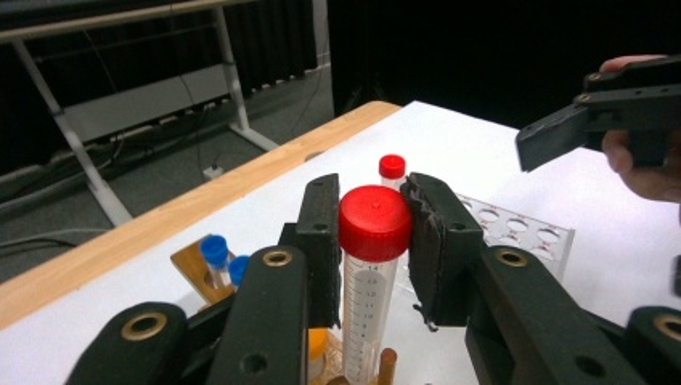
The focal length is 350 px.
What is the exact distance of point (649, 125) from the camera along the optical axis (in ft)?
0.567

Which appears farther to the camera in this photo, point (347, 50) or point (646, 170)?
point (347, 50)

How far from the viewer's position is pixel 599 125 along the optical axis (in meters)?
0.188

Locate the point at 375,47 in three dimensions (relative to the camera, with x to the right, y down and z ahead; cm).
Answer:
(14.9, -63.3, 151.0)

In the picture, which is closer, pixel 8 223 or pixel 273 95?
pixel 8 223

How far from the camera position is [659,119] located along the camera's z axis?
169mm

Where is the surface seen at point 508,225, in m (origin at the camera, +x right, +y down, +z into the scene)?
(0.143, 0.028, 0.296)

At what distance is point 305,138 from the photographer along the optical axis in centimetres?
62.4

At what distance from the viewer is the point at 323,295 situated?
0.075m

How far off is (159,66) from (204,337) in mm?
2134

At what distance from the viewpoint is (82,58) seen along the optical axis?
159.2 cm

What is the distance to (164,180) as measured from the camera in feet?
5.358

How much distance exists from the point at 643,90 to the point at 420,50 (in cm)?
124.1

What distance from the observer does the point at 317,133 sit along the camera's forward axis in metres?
0.638

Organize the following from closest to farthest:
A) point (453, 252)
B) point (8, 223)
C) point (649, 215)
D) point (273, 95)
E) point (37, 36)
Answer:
point (453, 252), point (649, 215), point (37, 36), point (8, 223), point (273, 95)

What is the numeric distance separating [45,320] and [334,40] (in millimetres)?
1419

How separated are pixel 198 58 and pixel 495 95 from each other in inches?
64.74
